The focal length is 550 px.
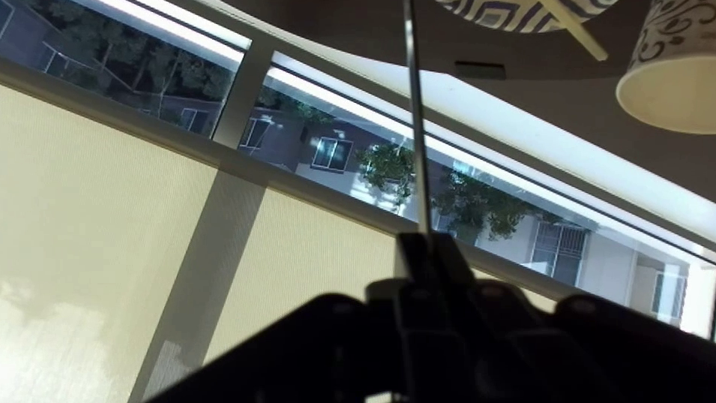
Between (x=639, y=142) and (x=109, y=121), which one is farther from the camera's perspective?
(x=639, y=142)

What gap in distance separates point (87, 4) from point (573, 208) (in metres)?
1.113

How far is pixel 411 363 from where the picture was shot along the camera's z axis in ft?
0.314

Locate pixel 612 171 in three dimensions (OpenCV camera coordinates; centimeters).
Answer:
(50.8, -6.0, 114.1)

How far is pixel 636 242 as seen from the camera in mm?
1388

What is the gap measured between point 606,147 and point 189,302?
794 mm

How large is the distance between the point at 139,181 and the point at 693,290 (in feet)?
4.295

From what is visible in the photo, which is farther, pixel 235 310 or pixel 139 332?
pixel 235 310

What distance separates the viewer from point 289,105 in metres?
1.092

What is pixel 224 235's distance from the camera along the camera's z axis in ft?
2.818

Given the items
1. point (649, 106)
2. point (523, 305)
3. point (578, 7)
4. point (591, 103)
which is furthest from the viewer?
point (591, 103)

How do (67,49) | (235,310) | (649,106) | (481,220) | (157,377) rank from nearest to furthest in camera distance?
(649,106)
(157,377)
(235,310)
(67,49)
(481,220)

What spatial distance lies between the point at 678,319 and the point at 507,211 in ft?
1.734

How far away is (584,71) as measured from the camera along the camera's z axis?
1.722 ft

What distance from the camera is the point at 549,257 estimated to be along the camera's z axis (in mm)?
1290

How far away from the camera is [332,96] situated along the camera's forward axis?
43.73 inches

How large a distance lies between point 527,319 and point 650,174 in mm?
1121

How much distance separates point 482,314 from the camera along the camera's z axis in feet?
0.399

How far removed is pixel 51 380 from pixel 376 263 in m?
0.524

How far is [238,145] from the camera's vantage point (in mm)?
972

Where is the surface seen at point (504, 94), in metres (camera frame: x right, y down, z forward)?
(0.260, -0.191, 1.000)

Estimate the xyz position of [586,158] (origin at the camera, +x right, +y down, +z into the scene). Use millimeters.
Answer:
(449, -84, 1118)

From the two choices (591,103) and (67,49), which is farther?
(591,103)
